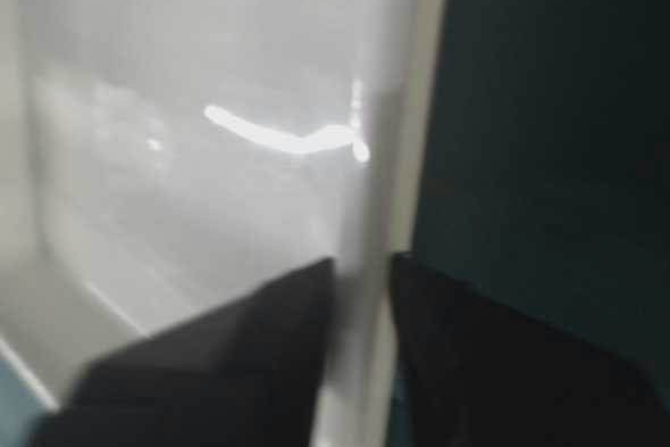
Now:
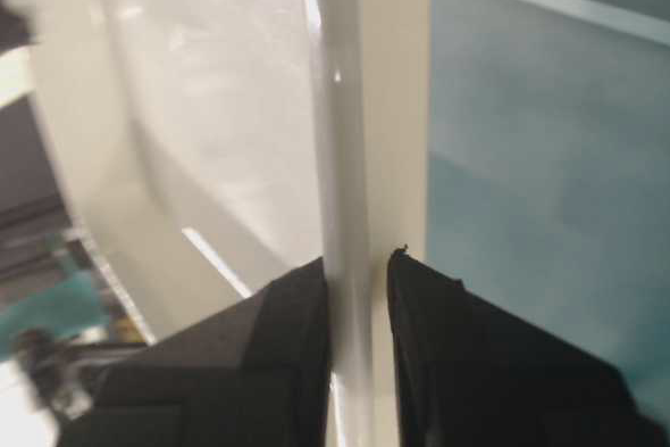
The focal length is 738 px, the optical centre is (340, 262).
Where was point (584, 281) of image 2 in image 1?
out of view
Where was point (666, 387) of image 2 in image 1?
out of view
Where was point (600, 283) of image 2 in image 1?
out of view
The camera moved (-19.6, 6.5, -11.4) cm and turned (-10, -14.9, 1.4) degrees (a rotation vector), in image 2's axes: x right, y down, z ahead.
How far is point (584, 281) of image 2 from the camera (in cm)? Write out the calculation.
In image 1: out of view, so can't triangulate
Depth ≈ 55.4 cm
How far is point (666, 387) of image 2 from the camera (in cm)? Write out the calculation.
In image 1: out of view, so can't triangulate
Depth ≈ 52.1 cm
